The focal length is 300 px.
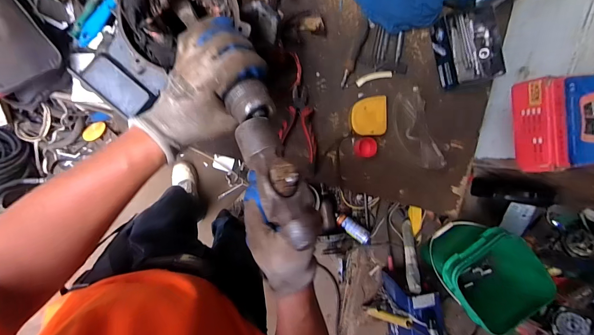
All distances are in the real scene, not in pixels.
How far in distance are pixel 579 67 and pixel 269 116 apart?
1.694 ft

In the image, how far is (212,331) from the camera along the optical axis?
31.1 centimetres

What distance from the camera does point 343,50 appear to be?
55.1 cm

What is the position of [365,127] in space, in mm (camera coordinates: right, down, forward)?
(123, -72, 550)

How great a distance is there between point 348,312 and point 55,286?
112.6 cm

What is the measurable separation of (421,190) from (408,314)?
0.612m

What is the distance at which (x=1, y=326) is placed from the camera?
0.670 feet

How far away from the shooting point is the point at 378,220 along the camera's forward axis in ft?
4.109

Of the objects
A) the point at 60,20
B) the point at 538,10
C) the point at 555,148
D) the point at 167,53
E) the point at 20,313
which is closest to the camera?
the point at 20,313

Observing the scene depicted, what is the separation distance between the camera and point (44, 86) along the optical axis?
0.470 metres

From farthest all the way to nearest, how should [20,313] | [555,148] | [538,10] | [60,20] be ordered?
[538,10]
[60,20]
[555,148]
[20,313]

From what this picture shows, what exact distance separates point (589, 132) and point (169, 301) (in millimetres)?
593

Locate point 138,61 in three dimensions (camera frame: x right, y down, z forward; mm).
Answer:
(-185, -123, 341)

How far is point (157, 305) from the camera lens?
30.1 cm

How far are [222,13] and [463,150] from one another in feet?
1.605

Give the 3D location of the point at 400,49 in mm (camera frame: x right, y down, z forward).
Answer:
(193, -220, 572)

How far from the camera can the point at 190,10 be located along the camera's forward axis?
13.97 inches

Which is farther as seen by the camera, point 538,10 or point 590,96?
point 538,10

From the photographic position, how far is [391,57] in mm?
570

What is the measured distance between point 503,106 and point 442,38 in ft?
0.583

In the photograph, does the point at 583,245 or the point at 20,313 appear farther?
the point at 583,245

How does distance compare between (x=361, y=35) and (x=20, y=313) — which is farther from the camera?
(x=361, y=35)

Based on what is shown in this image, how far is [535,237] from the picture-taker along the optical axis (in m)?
1.097
